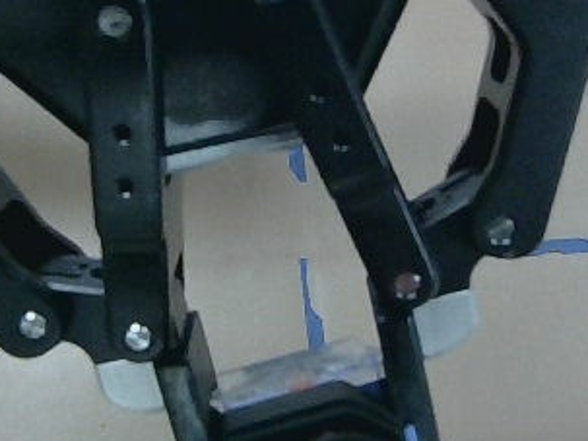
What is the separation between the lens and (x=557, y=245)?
0.57 m

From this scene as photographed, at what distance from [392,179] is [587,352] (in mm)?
428

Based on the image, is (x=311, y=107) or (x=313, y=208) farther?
(x=313, y=208)

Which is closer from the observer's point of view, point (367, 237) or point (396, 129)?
point (367, 237)

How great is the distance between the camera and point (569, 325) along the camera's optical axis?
54.9 cm

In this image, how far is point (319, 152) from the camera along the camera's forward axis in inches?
6.00

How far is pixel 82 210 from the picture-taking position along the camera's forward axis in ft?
1.87

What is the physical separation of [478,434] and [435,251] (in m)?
0.39

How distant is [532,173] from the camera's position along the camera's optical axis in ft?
0.52

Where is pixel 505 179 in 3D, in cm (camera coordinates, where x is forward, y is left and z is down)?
(16.0, -3.7, -0.7)

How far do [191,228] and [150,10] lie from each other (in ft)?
1.40

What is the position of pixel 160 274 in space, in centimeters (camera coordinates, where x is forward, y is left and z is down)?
(16.2, 2.4, 1.0)

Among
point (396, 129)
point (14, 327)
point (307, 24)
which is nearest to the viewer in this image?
point (307, 24)

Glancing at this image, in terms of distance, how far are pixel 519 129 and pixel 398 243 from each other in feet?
0.09

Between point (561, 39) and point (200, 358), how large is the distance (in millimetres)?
92

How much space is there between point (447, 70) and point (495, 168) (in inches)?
18.34

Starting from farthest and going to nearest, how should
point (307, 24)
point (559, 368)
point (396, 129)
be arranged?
point (396, 129) > point (559, 368) > point (307, 24)

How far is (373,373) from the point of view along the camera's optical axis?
17.6cm

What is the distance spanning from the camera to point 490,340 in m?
0.55

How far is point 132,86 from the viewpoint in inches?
5.73

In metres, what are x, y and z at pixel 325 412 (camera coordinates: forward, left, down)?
(0.167, -0.006, 0.035)

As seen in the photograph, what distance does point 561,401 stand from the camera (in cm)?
53.2
